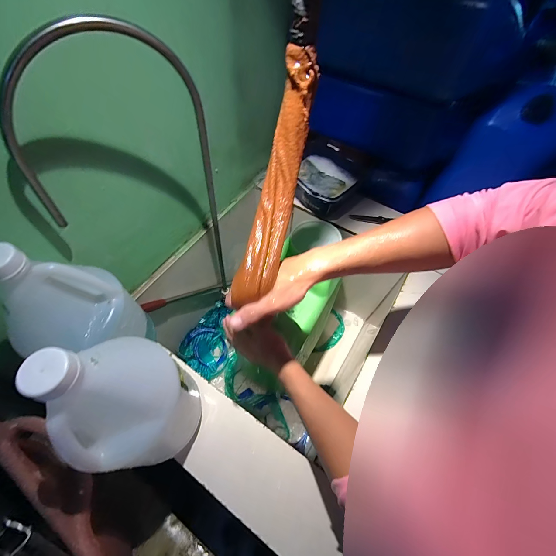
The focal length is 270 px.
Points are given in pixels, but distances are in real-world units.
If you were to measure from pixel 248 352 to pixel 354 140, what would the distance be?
0.616 m

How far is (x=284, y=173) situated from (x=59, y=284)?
1.031 ft

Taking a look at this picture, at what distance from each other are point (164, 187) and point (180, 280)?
0.408 m

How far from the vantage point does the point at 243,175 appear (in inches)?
30.29

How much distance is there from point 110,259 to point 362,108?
2.154 ft

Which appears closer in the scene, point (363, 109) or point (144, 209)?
point (144, 209)

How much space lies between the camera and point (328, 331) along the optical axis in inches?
37.33

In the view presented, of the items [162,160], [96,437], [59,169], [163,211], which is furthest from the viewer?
[163,211]

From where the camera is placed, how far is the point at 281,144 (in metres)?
0.324

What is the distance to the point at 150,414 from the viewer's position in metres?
0.289

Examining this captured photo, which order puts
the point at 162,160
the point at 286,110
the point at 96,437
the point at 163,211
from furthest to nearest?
the point at 163,211, the point at 162,160, the point at 286,110, the point at 96,437

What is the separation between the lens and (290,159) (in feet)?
1.084

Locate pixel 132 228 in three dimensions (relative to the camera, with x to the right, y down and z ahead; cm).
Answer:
(-28.6, -9.6, 52.1)

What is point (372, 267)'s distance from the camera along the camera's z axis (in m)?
0.355

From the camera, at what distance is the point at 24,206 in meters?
0.344

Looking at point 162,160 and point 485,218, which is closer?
point 485,218

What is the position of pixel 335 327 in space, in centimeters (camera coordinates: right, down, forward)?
(19.9, 17.6, 95.8)

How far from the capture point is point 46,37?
24.4 centimetres

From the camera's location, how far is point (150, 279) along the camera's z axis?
605mm

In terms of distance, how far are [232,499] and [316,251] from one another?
39.6 centimetres

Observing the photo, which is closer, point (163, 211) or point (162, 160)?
point (162, 160)

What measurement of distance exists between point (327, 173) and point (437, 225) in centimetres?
47.9

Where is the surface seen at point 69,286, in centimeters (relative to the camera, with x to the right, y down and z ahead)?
(-27.3, 1.3, 34.2)
